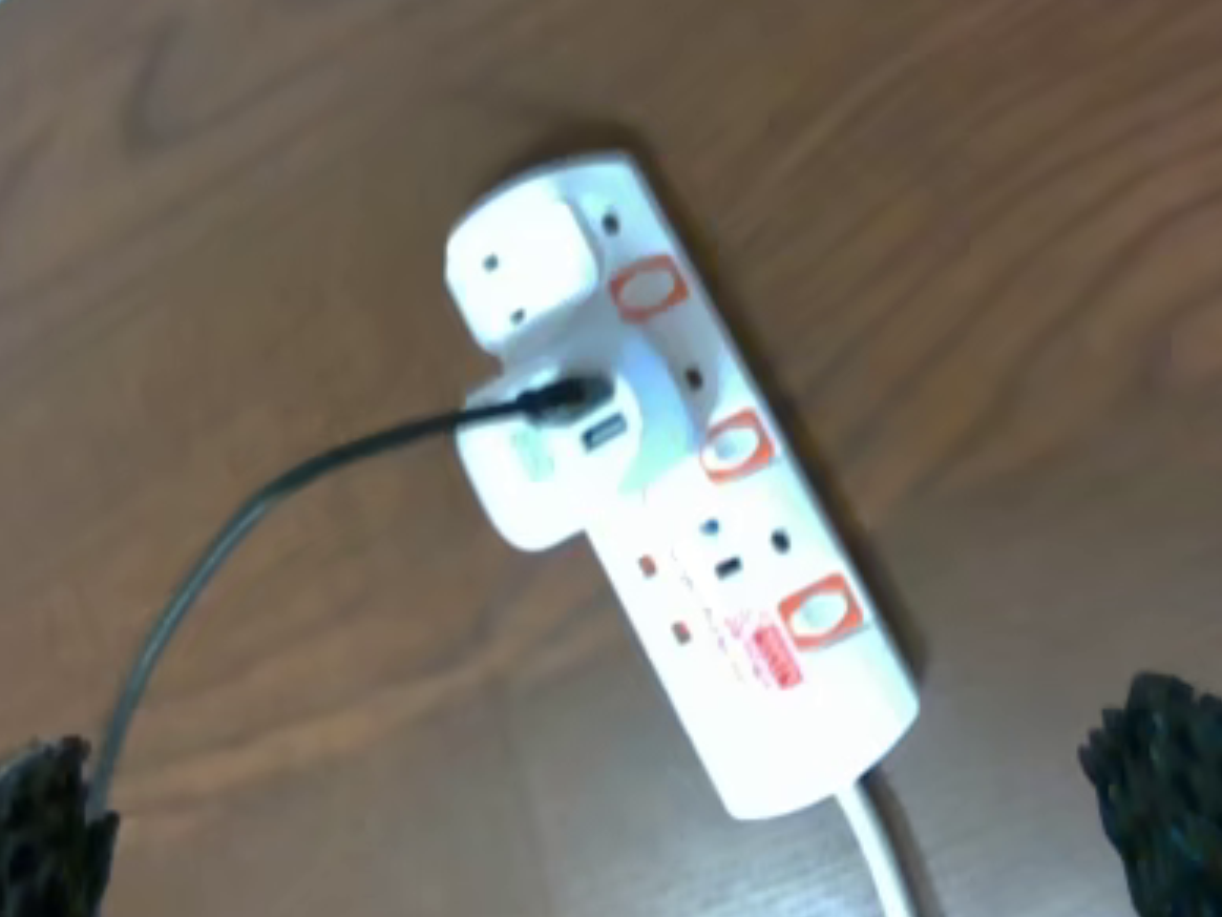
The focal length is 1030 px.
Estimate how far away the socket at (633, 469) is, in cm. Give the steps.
Physical size: about 20.8 cm
Edge pixels: (486, 198), (813, 802)
Size in the image = sqrt((813 - 486)^2 + (802 - 198)^2) = 687 px
Depth = focal length * physical size / size in the image = 1030 * 20.8 / 687 = 31.2 cm
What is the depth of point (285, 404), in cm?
38.6
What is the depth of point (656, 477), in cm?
31.0
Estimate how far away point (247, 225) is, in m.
0.39
